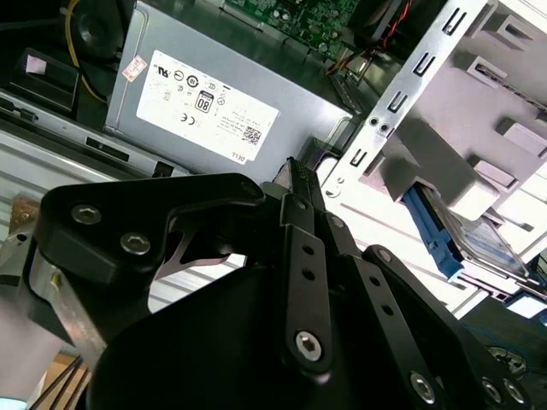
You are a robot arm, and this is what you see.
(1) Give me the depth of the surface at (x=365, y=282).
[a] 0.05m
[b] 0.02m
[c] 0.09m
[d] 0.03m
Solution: [c] 0.09m
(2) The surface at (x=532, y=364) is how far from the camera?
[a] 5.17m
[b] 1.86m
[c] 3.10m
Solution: [b] 1.86m
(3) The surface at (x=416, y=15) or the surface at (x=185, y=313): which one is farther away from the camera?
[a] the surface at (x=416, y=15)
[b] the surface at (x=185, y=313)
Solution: [a] the surface at (x=416, y=15)
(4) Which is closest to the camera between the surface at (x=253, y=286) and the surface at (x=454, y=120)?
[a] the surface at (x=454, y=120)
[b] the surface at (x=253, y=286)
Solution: [b] the surface at (x=253, y=286)
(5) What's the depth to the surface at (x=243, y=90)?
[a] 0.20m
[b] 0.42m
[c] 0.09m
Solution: [a] 0.20m
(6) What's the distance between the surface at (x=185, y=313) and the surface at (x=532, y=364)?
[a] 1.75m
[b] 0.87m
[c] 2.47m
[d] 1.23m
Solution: [c] 2.47m
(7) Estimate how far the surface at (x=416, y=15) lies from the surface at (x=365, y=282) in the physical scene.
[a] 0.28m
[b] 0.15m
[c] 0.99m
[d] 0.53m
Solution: [b] 0.15m
